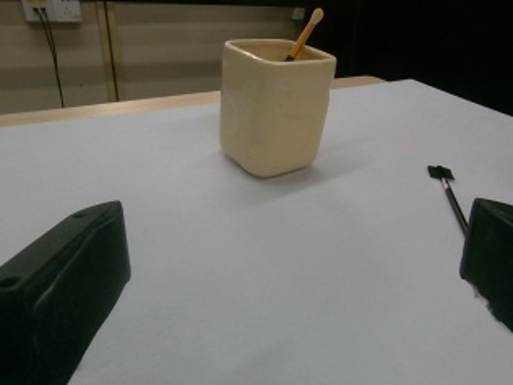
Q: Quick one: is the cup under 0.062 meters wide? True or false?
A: False.
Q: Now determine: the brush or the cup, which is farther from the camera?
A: brush
